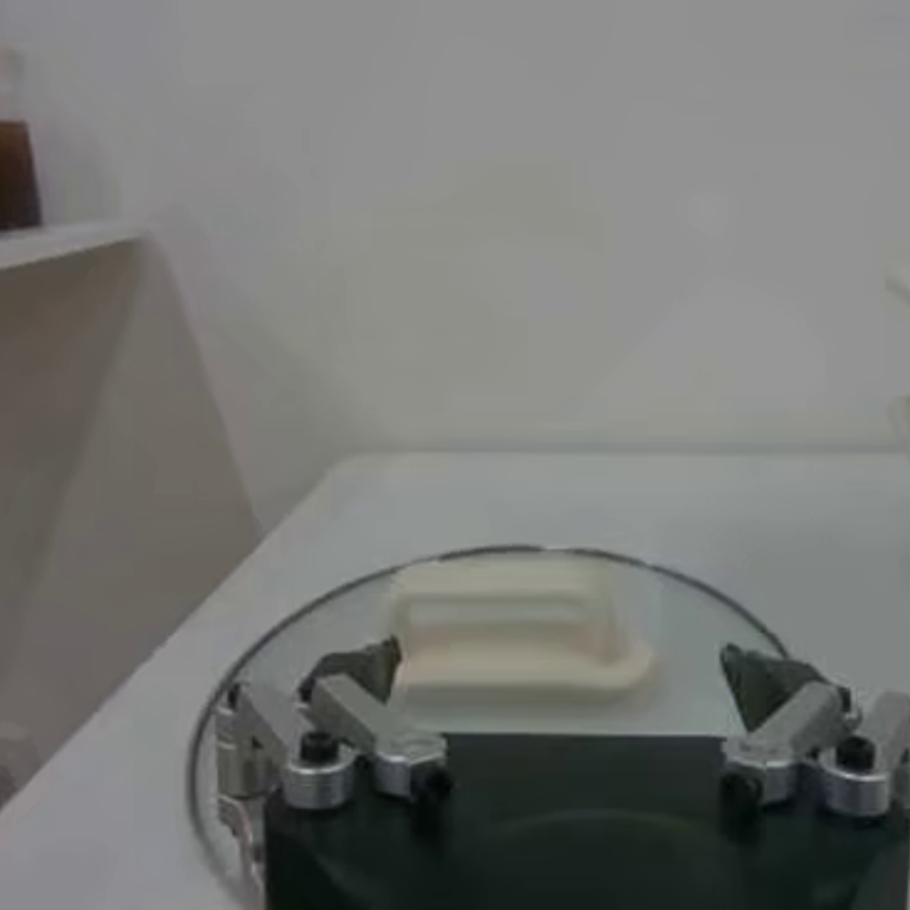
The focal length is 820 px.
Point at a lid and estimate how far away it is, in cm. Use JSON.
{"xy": [592, 614], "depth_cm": 36.1}
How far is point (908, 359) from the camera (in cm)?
61.3
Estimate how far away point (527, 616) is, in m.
0.360
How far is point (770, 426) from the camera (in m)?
0.648
